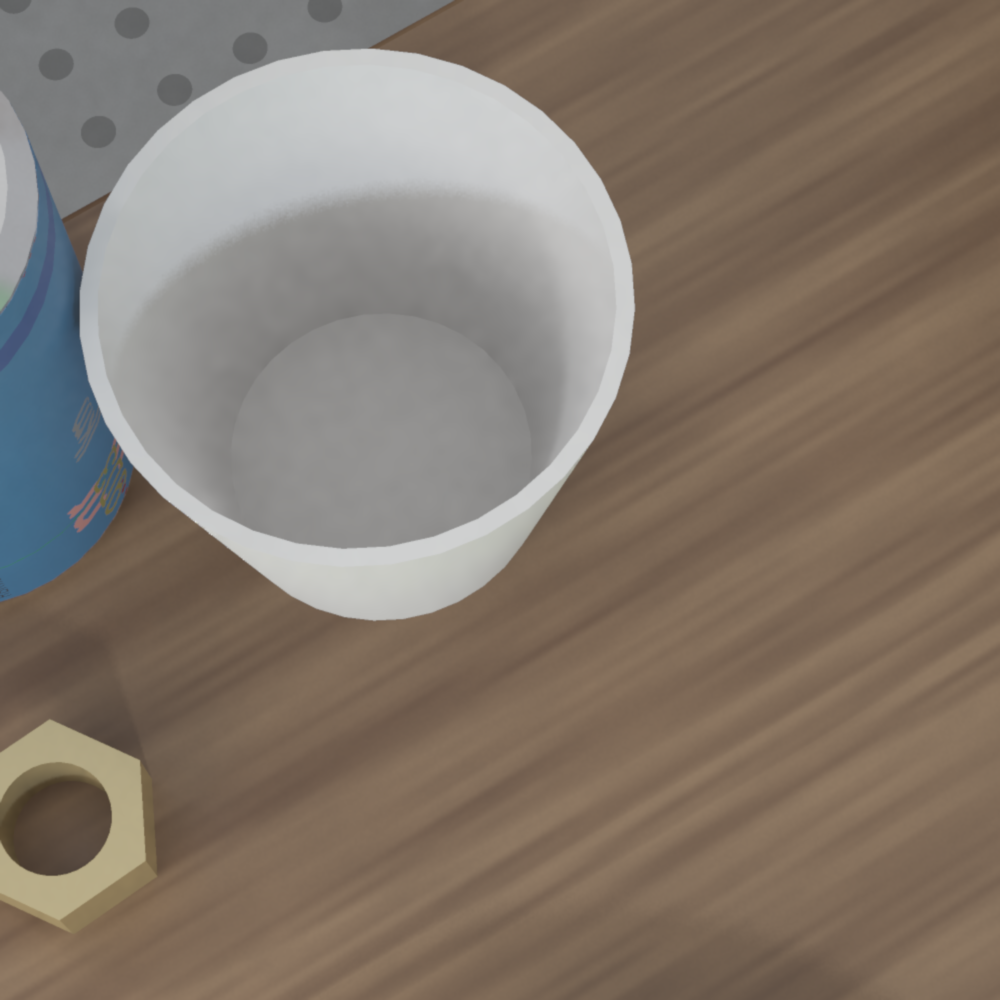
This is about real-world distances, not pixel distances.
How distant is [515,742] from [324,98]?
12.8cm

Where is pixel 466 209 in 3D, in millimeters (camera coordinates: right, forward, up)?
(-6, 502, 53)

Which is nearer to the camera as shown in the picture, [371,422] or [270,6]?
[371,422]

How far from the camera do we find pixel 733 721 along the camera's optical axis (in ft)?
1.71

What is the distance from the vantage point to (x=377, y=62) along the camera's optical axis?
0.47 metres

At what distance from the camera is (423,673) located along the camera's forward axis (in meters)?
0.53

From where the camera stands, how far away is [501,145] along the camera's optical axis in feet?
1.57

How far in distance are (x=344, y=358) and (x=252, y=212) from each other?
5.0 centimetres

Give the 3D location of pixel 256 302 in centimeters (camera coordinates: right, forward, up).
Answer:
(-4.6, 52.1, 3.7)

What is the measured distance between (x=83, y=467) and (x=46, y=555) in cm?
2.5

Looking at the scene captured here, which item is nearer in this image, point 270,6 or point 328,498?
point 328,498

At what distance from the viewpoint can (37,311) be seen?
43.7 cm

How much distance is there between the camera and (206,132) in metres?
0.47

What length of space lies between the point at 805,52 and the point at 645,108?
3.5 cm

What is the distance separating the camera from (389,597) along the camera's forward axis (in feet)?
1.61

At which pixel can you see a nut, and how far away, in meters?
(124, 842), 0.499 meters

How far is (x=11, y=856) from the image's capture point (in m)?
0.51

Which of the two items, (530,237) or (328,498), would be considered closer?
(530,237)
